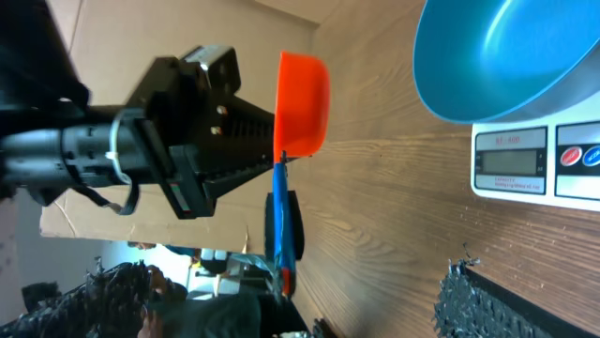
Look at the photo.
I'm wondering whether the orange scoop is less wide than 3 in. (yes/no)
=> Yes.
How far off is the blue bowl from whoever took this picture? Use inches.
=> 10.6 in.
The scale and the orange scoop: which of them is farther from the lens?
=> The scale.
